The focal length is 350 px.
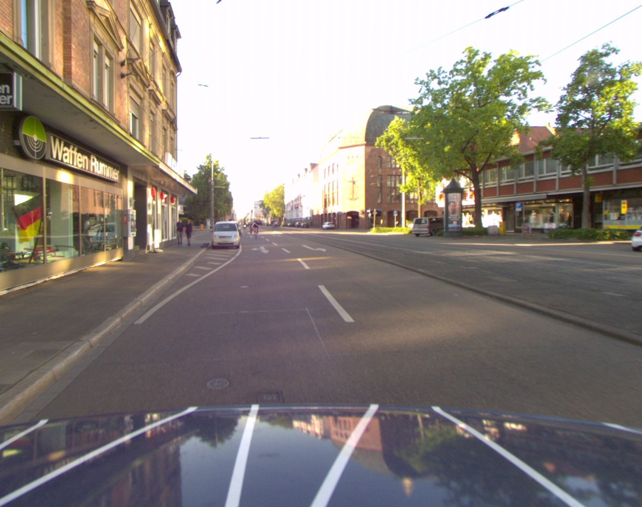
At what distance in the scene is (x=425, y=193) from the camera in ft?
189

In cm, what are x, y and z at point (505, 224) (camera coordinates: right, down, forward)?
(1675, -293, 3698)

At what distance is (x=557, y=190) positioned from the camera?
118 ft

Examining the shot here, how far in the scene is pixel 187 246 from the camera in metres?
21.6

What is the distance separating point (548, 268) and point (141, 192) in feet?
51.0

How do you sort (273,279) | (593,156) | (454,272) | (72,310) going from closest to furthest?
(72,310) < (273,279) < (454,272) < (593,156)

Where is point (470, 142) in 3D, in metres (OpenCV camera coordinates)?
(13.33, -10.38, 35.33)

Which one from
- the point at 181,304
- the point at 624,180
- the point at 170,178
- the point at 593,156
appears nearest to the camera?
the point at 181,304

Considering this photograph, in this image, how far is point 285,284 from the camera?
9.09 m

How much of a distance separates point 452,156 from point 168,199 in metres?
25.4

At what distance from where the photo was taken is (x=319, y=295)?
7769 mm

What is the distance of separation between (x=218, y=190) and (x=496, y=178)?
144 ft

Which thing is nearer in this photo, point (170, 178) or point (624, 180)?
point (170, 178)

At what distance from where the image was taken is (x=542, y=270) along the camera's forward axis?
11.3 metres

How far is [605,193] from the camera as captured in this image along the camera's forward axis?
34.1 metres

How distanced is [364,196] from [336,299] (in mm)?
62479

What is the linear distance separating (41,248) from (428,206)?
7093 centimetres

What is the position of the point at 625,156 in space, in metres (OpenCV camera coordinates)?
(20.38, -6.86, 28.30)

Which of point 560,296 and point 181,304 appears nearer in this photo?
point 181,304

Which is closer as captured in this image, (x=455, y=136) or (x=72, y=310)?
(x=72, y=310)

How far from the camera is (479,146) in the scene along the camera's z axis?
116ft

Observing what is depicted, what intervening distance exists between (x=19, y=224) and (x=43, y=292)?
5.87ft

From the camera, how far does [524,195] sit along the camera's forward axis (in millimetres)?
39382
